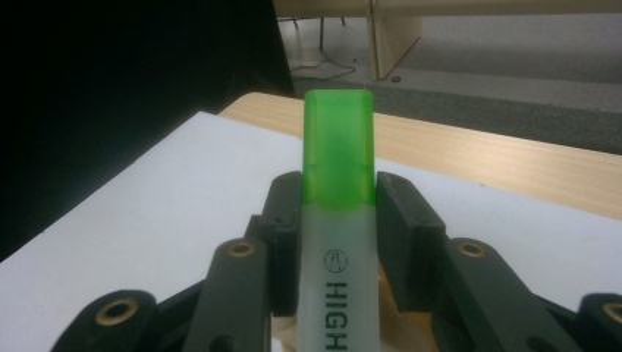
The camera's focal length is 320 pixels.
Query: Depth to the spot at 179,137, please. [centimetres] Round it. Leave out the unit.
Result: 44
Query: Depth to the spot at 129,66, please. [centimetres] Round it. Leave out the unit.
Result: 84
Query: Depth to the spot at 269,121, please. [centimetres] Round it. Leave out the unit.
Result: 46
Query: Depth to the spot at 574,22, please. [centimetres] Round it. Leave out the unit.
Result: 178
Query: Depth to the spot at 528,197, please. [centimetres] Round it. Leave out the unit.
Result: 25
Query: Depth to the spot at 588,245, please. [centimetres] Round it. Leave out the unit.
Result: 22
